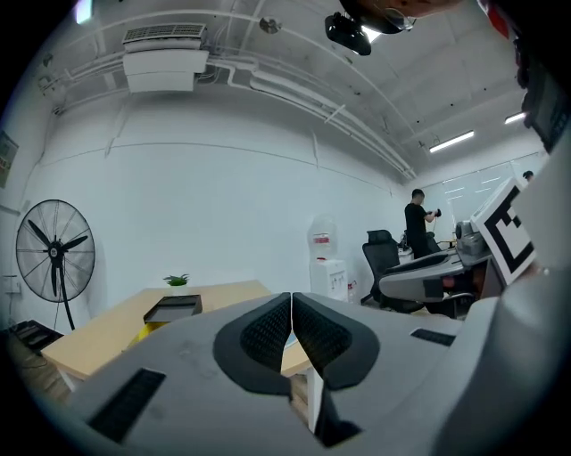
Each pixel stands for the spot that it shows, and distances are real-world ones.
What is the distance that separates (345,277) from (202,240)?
1428 mm

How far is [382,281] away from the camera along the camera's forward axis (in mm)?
137

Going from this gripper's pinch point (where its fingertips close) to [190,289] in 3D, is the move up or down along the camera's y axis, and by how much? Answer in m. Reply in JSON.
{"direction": "down", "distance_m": 0.424}

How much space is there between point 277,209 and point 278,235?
0.885ft

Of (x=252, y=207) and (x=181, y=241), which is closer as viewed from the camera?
(x=181, y=241)

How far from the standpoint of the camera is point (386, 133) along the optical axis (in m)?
2.278

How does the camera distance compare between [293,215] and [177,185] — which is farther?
[293,215]

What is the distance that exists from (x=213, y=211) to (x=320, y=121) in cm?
234.7

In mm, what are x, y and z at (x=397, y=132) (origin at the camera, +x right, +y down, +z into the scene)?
(2780, -2460, 2451)

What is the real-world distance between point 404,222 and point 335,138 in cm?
307.8

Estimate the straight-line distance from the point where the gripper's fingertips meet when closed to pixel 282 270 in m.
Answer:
1.267

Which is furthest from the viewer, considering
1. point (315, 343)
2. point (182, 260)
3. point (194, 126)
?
point (194, 126)

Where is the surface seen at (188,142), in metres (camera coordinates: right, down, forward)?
(-1.005, -0.857, 1.038)

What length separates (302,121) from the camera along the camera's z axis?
1808 mm

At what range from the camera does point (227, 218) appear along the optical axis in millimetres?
1144

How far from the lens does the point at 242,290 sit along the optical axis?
0.883 meters

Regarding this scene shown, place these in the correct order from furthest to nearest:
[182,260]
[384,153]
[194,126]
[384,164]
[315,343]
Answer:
[384,164] → [384,153] → [194,126] → [182,260] → [315,343]

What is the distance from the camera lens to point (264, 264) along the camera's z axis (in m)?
1.244

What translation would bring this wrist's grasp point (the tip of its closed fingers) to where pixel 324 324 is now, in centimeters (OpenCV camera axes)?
(1.1, -0.1, -4.7)

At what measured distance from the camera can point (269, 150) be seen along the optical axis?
1.454m

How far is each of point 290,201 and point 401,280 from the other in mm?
1406

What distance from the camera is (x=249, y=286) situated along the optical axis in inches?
38.77

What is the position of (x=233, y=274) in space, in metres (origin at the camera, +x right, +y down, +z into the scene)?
(-0.487, 0.413, 1.102)

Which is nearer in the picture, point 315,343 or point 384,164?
point 315,343

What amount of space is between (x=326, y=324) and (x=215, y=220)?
4.044 feet

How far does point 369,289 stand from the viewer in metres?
1.971

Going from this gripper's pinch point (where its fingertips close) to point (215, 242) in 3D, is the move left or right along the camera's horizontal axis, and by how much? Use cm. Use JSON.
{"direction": "left", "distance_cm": 63.7}
